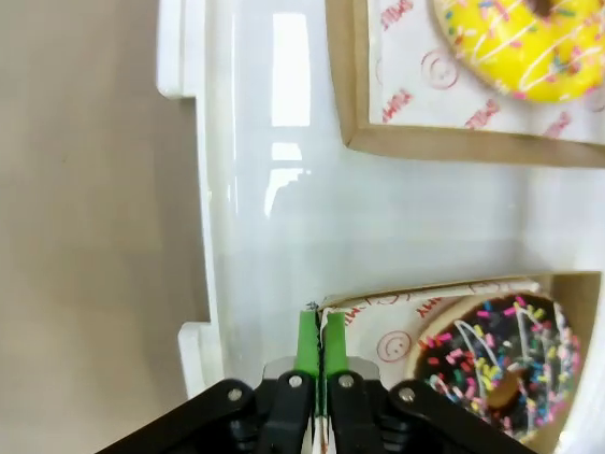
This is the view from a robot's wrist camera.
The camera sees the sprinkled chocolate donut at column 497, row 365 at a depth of 14.8 centimeters.
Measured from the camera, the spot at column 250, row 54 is 15.6 centimeters away.
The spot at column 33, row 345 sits 20.4 centimeters from the camera.
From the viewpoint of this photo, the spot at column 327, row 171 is 16.8 centimeters away.
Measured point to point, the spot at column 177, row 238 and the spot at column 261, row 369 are 7.9 centimeters apart.
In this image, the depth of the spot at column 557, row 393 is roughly 14.9 centimeters.
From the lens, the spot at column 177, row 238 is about 18.4 centimeters away.
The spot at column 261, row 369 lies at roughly 19.0 centimeters from the camera.
